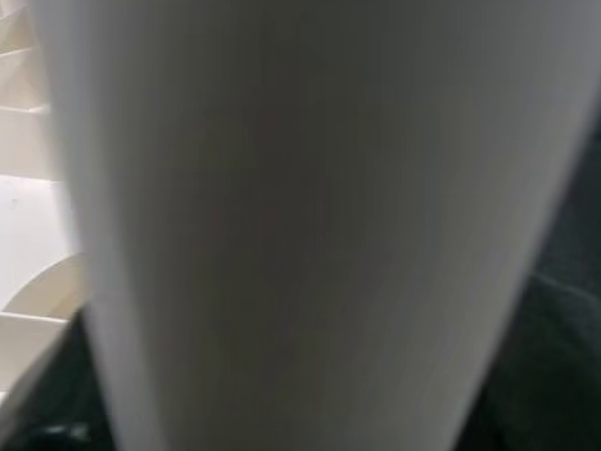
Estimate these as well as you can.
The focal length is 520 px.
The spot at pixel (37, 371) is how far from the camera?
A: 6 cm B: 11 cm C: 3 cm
A: 6 cm

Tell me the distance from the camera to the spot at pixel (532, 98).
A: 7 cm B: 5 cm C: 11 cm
B: 5 cm

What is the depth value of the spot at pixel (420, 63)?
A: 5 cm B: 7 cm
A: 5 cm

